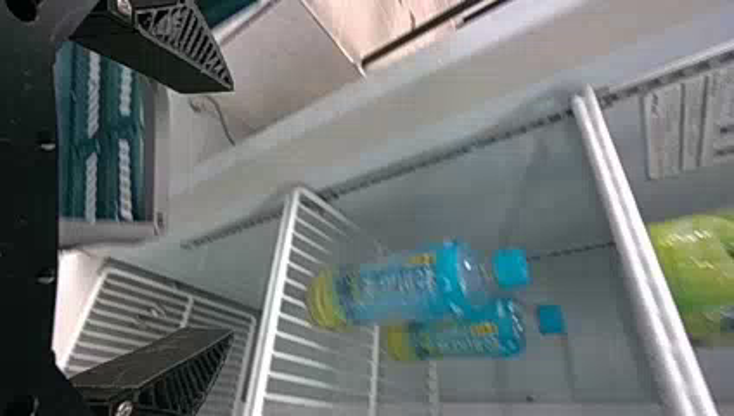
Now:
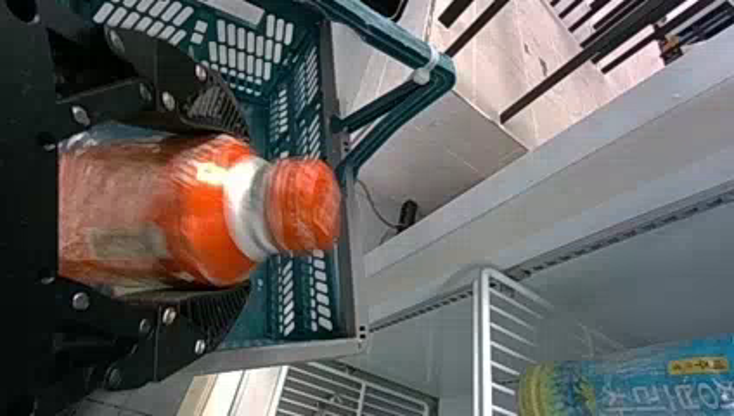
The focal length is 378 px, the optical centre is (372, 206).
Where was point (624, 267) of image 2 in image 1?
[407, 197]
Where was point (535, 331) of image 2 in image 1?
[339, 246]
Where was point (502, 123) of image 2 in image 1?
[363, 68]
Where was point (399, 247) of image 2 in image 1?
[228, 160]
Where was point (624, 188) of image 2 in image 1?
[405, 130]
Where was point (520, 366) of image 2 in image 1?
[316, 269]
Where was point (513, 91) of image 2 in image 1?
[378, 36]
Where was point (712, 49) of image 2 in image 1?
[467, 32]
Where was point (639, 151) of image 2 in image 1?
[415, 101]
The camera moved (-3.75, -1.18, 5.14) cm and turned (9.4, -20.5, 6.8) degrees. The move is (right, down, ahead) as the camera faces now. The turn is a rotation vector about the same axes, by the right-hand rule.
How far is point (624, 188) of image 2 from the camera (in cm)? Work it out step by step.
In image 1: (405, 130)
Lens distortion: small
With the camera's turn undone = (405, 130) rotated by (-9.4, 20.5, -6.8) degrees = (543, 177)
Parallax in x = 543 - 624 = -81 px
Pixels from centre = 543 - 372 = 171 px
Depth = (focal length * move right - pixels from centre * move ahead) / parallax = (378 * (-3.75) - 171 * 5.14) / (-81) = (-1417.5 - 878.94) / (-81) = -2296.44 / (-81) = 28.4 cm
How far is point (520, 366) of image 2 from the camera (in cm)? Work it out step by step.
In image 1: (316, 269)
Lens distortion: small
With the camera's turn undone = (316, 269) rotated by (-9.4, 20.5, -6.8) degrees = (466, 335)
Parallax in x = 466 - 520 = -54 px
Pixels from centre = 466 - 372 = 94 px
Depth = (focal length * move right - pixels from centre * move ahead) / parallax = (378 * (-3.75) - 94 * 5.14) / (-54) = (-1417.5 - 483.16) / (-54) = -1900.66 / (-54) = 35.2 cm
